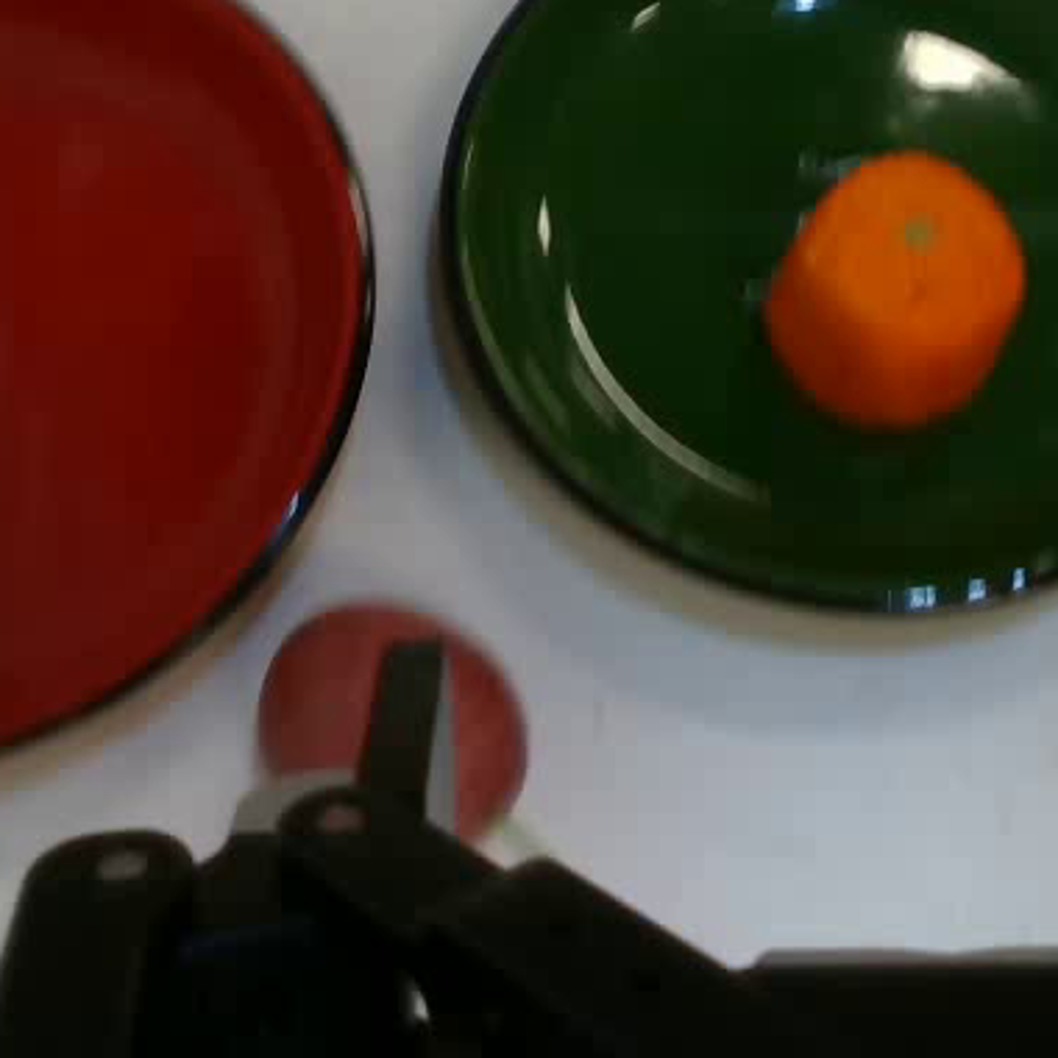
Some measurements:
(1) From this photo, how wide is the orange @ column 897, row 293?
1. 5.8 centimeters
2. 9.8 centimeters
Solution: 1. 5.8 centimeters
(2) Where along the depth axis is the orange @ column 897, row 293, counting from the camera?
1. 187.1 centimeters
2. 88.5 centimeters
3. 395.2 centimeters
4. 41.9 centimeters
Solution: 4. 41.9 centimeters
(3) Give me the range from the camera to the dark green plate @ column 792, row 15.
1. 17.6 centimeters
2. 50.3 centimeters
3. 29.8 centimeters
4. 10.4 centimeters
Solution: 2. 50.3 centimeters
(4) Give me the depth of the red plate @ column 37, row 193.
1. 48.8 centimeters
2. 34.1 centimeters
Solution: 1. 48.8 centimeters
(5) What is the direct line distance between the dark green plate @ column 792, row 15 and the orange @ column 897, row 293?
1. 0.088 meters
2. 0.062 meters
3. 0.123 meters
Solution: 3. 0.123 meters
